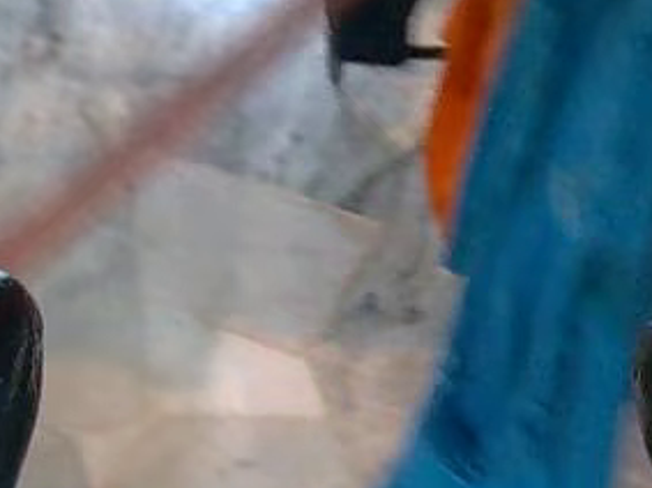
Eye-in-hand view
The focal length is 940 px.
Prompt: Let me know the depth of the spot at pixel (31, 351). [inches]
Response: 3.8 inches

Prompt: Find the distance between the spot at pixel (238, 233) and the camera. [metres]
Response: 1.075 metres

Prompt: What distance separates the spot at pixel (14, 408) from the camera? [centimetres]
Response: 9.1 centimetres

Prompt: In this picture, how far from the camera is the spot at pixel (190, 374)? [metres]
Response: 0.947 metres

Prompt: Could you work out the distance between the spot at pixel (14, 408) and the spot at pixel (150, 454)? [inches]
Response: 32.8 inches

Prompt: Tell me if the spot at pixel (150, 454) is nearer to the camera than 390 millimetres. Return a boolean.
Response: false

